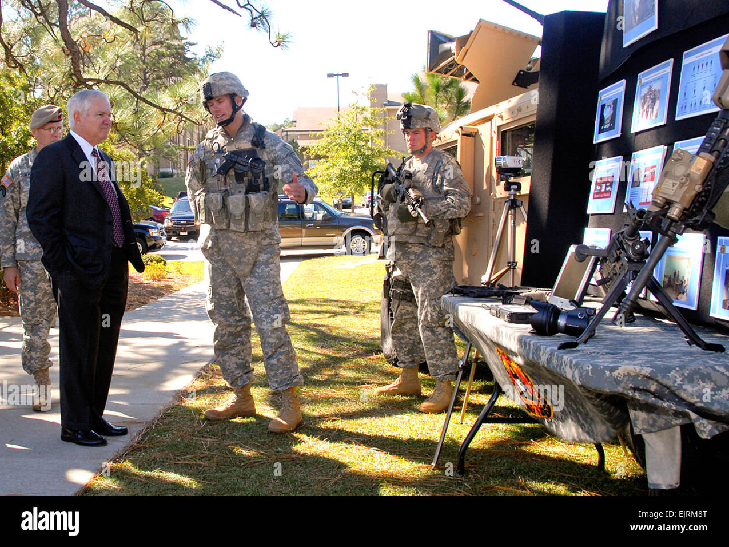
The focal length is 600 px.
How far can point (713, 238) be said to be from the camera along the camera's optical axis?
240 centimetres

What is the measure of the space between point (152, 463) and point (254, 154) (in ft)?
6.49

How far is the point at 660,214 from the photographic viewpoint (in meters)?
2.04

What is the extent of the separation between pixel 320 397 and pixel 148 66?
3310cm

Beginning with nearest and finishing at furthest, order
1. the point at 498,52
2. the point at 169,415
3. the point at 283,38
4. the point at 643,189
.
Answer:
the point at 643,189
the point at 169,415
the point at 498,52
the point at 283,38

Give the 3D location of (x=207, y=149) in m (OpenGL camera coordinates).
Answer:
(-1.05, 0.83, -4.00)

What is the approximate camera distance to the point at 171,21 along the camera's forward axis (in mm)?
8249

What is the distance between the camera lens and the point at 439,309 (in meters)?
4.17

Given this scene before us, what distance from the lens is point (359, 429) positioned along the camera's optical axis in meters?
3.95

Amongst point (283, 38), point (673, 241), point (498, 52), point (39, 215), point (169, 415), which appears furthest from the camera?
point (283, 38)

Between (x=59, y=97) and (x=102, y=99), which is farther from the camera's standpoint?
(x=59, y=97)

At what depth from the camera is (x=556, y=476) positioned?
3196 millimetres

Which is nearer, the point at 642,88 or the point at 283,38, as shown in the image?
the point at 642,88

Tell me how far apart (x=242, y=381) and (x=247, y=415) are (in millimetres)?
266

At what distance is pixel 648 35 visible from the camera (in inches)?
115

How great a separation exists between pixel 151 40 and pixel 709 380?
905cm

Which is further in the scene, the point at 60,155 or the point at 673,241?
the point at 60,155

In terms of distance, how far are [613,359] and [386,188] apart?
288cm

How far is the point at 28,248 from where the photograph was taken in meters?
4.12

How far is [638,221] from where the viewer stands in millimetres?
2165

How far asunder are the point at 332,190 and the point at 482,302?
21608 mm

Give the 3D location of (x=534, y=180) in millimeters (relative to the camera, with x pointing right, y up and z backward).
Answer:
(1180, 643, -4141)

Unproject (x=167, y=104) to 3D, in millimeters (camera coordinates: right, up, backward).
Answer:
(-2775, 2384, -8436)
